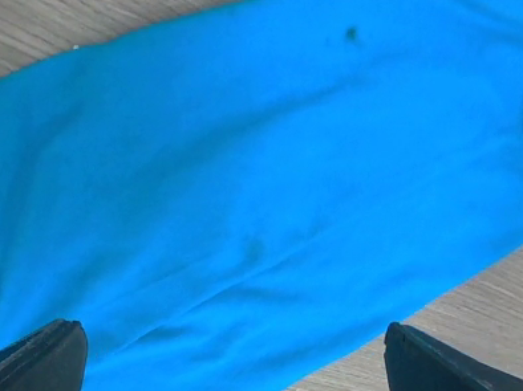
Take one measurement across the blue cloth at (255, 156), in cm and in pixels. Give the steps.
True size ≈ 19.5 cm
Edge pixels: (195, 16), (342, 356)
Size in pixels = √((342 − 195)² + (356 − 16)²) = 370 px
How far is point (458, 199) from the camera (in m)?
0.31
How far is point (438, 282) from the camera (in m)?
0.33
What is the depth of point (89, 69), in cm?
20.5
